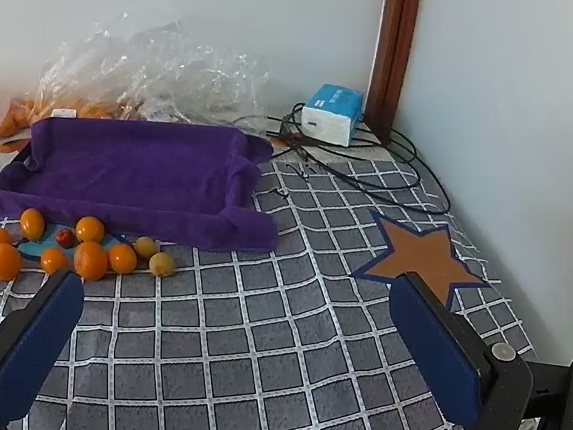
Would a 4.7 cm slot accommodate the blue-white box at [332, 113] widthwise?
no
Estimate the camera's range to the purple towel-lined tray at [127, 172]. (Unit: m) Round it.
It's 0.50 m away.
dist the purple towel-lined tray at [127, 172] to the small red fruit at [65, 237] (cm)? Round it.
About 15 cm, straight-line.
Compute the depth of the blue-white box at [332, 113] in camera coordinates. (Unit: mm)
Roughly 589 mm from the viewpoint.
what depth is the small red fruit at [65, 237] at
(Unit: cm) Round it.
Maybe 38 cm.
